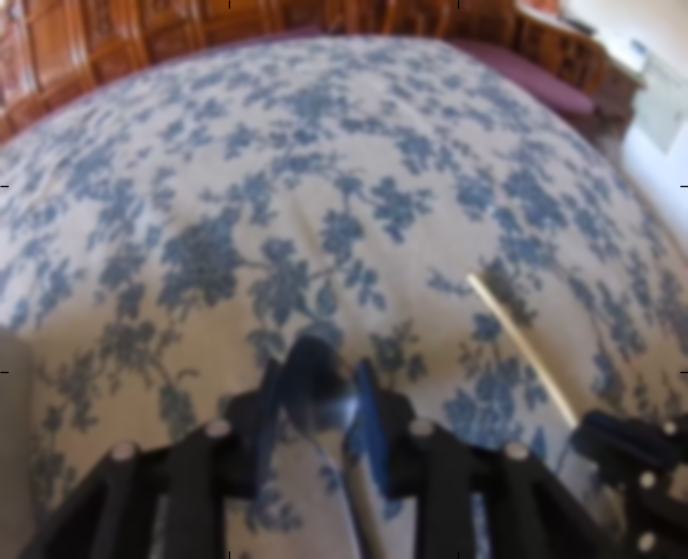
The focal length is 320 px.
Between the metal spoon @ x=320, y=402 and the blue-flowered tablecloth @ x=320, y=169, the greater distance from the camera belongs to the blue-flowered tablecloth.
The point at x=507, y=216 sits 7.5 in from the camera.
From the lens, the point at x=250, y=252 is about 6.5 in away.
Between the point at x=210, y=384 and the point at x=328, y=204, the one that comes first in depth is the point at x=210, y=384.
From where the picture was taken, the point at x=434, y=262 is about 6.5 in away.
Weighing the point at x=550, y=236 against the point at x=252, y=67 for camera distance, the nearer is the point at x=550, y=236.
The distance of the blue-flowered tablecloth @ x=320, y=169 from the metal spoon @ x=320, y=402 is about 6.0 in.
